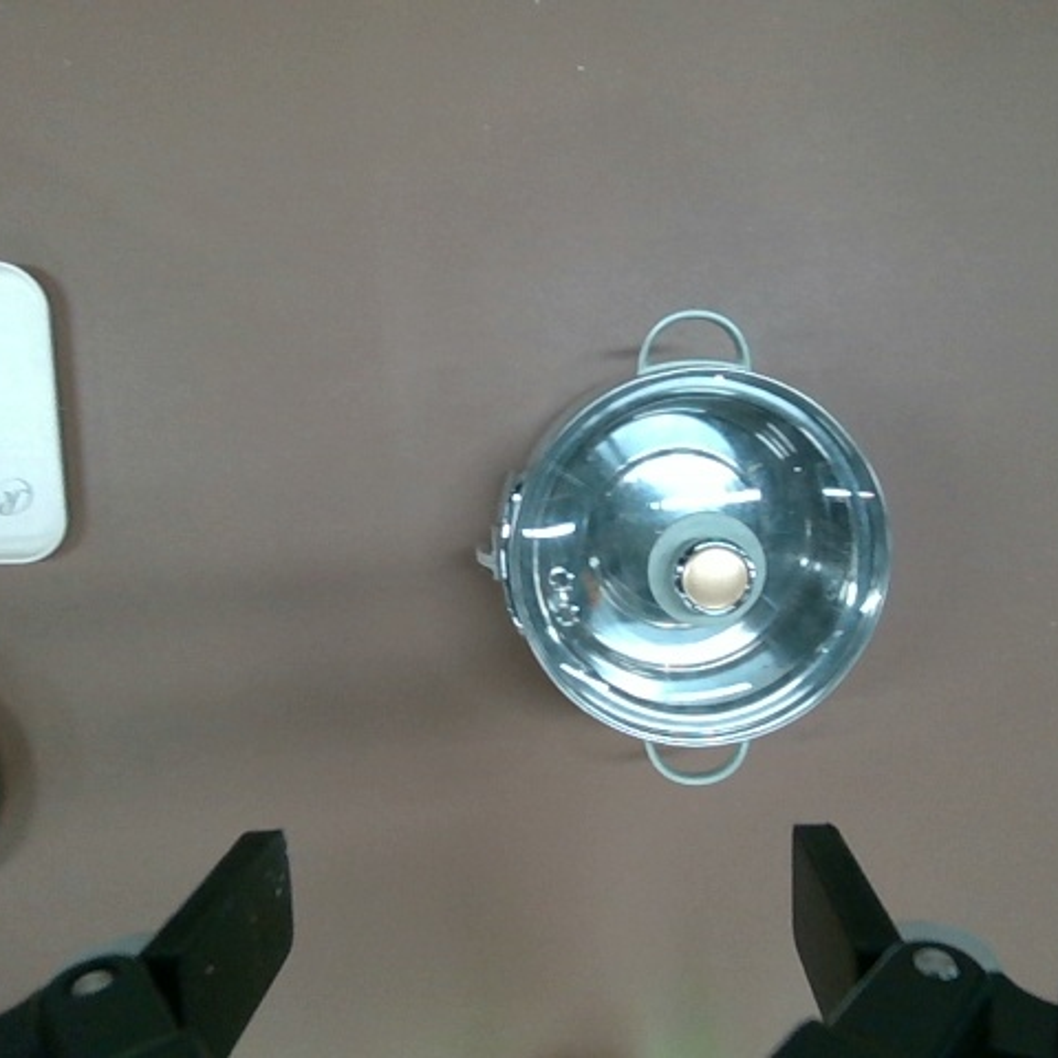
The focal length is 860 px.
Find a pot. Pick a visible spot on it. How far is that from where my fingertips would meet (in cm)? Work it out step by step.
Where the fingertips would meet: at (542, 843), depth ≈ 16.4 cm
Pot: at (688, 556), depth ≈ 48.3 cm
Forward = object depth - fingertip depth = 48.3 - 16.4 = 31.9 cm
Right of the fingertips ≈ 6.2 cm
Down from the fingertips ≈ -4.6 cm
Distance = √(forward² + right² + down²) = √(31.9² + 6.2² + (-4.6)²) = 32.8 cm
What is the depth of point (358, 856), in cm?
68.3
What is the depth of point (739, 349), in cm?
62.8
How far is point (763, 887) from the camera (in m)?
0.699
